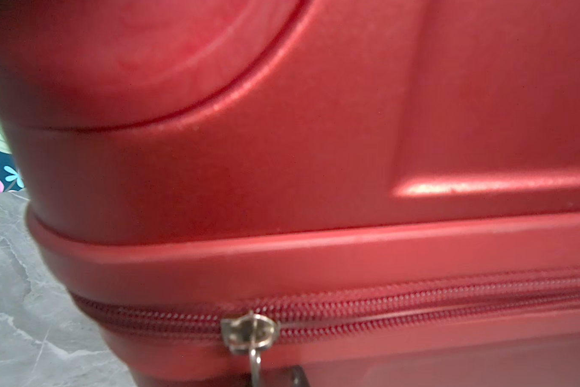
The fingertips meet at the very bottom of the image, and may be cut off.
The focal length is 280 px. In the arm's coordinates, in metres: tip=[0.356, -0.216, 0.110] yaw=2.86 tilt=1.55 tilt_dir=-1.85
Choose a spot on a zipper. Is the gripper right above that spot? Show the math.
Zipper: pixel (461, 298)
Going straight down, the gripper lands at: (277, 385)
Offset right in the image ≈ 0.056 m
Offset up in the image ≈ 0.007 m
Image right, in the arm's axes = (cos(yaw), sin(yaw)) = (cos(2.86), sin(2.86)) = (-0.961, 0.278)
Image up, in the arm's axes = (-sin(yaw), cos(yaw)) = (-0.278, -0.961)
Move = offset right × image right + offset up × image up = 0.056 × (-0.961, 0.278) + 0.007 × (-0.278, -0.961) = (-0.056, 0.009) m
New position = tip + move = (0.356, -0.216) + (-0.056, 0.009) = (0.300, -0.207) m
Length of the move = √((-0.056)² + 0.009²) = 0.057 m
Lined up (within 0.02 m)? 0.057 ≥ 0.02, so no
